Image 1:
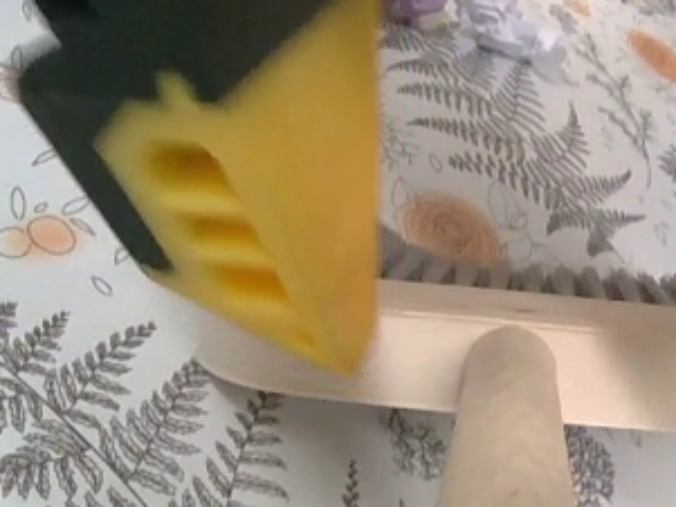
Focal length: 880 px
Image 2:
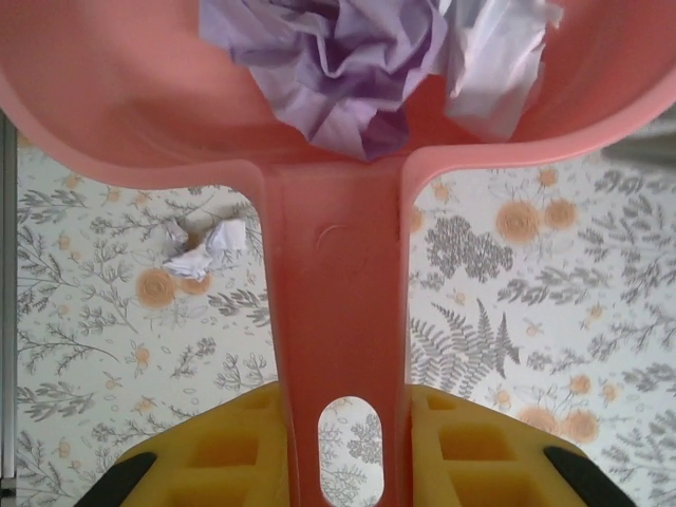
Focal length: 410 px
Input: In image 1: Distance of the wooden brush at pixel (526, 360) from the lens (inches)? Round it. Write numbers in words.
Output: seven inches
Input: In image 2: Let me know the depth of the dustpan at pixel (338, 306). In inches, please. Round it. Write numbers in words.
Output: three inches
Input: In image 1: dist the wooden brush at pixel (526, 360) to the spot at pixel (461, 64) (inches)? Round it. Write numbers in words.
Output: nine inches
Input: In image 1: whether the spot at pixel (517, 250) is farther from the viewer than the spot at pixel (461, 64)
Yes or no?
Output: no
